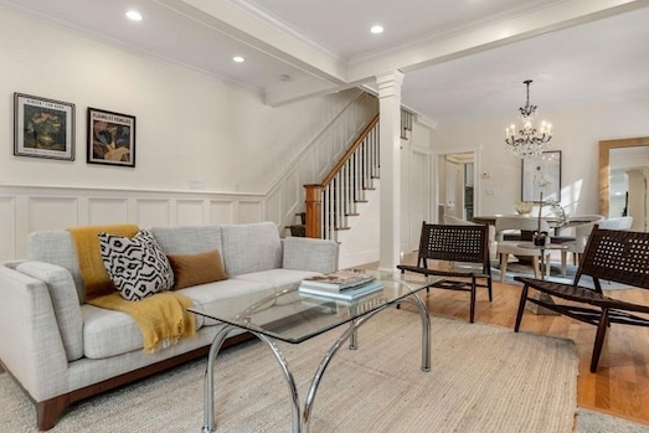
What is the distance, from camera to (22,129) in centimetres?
315

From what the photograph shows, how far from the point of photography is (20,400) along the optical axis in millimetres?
1757

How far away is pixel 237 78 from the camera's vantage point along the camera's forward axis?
15.6 feet

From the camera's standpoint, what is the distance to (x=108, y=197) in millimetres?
3672

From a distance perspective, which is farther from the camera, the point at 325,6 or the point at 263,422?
the point at 325,6

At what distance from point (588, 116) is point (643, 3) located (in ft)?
12.5

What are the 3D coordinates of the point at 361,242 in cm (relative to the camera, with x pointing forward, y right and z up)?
(546, 56, -38)

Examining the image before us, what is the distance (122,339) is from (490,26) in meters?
3.63

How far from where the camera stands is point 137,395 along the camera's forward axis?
71.4 inches

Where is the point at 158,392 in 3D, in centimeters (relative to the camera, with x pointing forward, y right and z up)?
(184, -83, -88)

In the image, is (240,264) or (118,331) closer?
(118,331)

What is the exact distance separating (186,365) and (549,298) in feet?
9.43

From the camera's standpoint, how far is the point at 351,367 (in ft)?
6.89

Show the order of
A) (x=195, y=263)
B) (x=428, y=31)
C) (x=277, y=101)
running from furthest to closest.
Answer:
(x=277, y=101) → (x=428, y=31) → (x=195, y=263)

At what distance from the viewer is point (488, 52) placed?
12.8 feet

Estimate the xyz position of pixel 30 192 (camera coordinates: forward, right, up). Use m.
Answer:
(3.19, -2.57, 0.21)

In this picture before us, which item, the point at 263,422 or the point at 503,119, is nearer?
the point at 263,422

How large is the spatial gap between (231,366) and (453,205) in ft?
24.3

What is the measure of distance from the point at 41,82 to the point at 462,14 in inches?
149

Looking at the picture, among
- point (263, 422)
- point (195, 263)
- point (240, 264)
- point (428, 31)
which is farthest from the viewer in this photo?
point (428, 31)

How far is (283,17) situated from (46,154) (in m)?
2.48

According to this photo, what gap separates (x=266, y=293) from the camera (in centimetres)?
234

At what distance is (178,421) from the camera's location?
1593mm
